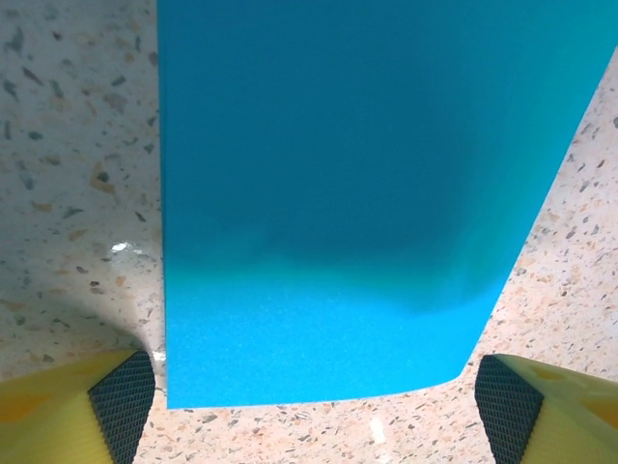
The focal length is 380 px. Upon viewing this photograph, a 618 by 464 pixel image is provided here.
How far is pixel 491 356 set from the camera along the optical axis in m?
0.087

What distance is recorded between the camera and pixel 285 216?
8.4 centimetres

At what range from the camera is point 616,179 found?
0.108 m

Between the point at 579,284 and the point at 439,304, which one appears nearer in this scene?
the point at 439,304

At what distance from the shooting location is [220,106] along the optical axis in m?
0.069

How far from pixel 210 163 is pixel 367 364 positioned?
0.078 meters

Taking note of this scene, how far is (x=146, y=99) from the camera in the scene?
0.065 meters

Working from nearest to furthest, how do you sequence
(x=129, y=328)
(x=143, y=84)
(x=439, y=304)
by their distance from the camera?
(x=143, y=84), (x=129, y=328), (x=439, y=304)

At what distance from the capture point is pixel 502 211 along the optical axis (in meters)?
0.098

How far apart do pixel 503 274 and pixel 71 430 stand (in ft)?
0.365

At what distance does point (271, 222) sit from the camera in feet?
0.274

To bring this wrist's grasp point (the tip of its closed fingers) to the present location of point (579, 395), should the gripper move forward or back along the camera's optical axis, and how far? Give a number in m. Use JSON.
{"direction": "back", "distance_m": 0.024}

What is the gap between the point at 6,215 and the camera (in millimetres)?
68

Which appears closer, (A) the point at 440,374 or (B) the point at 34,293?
(B) the point at 34,293

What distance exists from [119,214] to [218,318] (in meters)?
0.035

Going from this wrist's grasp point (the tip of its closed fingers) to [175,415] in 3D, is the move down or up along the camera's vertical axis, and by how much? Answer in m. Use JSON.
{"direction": "down", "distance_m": 0.018}

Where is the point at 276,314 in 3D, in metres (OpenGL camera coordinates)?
(-0.008, -0.021, -0.097)

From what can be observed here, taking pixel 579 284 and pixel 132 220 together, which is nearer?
pixel 132 220

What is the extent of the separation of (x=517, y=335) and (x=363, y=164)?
0.099 m

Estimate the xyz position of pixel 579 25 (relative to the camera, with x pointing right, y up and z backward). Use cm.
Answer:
(5.8, 4.4, -7.9)

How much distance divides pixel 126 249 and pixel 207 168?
0.024 meters

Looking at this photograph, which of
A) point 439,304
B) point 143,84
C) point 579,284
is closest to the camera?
point 143,84

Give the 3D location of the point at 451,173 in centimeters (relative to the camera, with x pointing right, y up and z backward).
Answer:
(3.4, 1.4, -8.9)

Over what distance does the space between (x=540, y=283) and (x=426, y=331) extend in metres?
0.044

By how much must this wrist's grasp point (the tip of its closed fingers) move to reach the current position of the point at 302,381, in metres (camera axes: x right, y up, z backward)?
(-0.003, -0.010, -0.018)

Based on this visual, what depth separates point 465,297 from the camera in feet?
0.364

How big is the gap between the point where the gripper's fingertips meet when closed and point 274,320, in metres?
0.016
